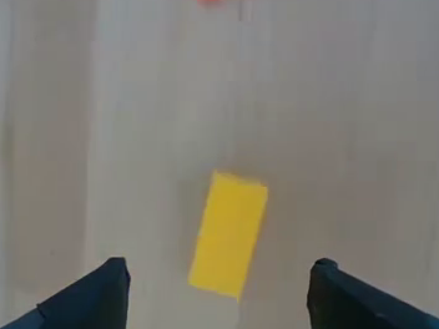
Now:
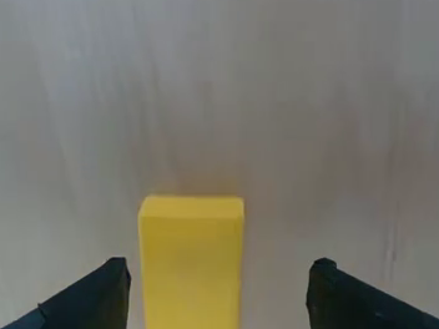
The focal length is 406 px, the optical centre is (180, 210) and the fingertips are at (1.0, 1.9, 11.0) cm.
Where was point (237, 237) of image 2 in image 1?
[264, 205]
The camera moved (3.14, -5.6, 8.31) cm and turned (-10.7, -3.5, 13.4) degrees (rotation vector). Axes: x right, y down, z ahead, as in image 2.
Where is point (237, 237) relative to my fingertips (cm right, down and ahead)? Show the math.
In image 1: (264, 205)
Lens distortion: small
Corrected for the turn = (264, 205) rotated by (10.7, 3.5, -13.4) degrees = (280, 105)
Disparity in y = 105 - 237 = -132 px
Pixels from centre = 105 - 210 = -105 px
Depth = (focal length · move down - pixels from centre · move ahead) / disparity = (406 · (-5.6) - (-105) · 8.31) / (-132) = (-2273.6 - (-872.55)) / (-132) = -1401.05 / (-132) = 10.6 cm
Right of the camera = (x - centre x) · depth / focal length = (237 - 180) · 10.6 / 406 = 1.5 cm
Down from the camera = (y - centre y) · depth / focal length = (237 - 210) · 10.6 / 406 = 0.7 cm
Offset = (right, down, depth) - fingertips = (1.5, 0.7, 10.6) - (1.0, 1.9, 11.0) = (0.5, -1.2, -0.4) cm
Would the fingertips close on that exact spot? maybe
